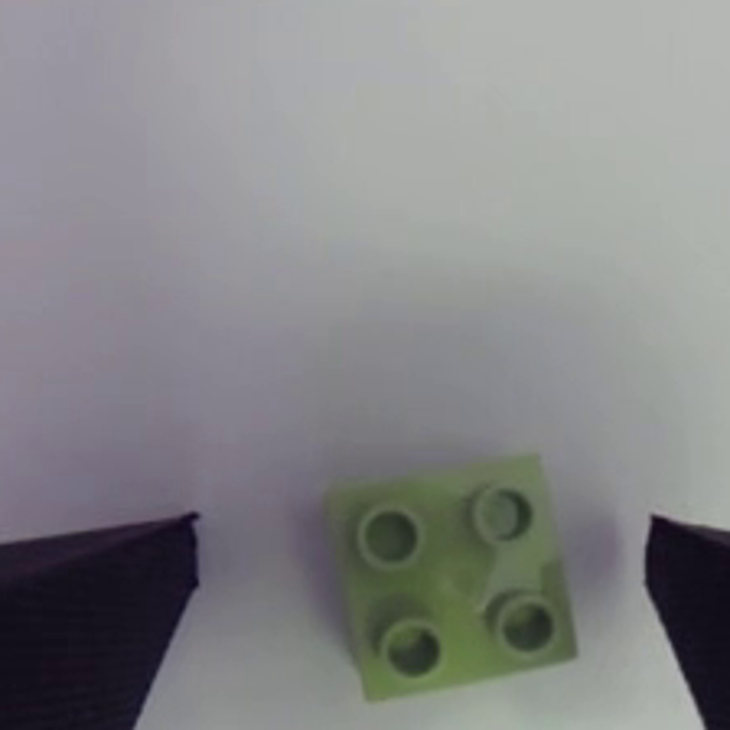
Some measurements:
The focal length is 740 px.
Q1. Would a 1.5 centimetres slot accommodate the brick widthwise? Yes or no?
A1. No

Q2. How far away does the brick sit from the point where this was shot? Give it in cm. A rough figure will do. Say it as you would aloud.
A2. Ten centimetres

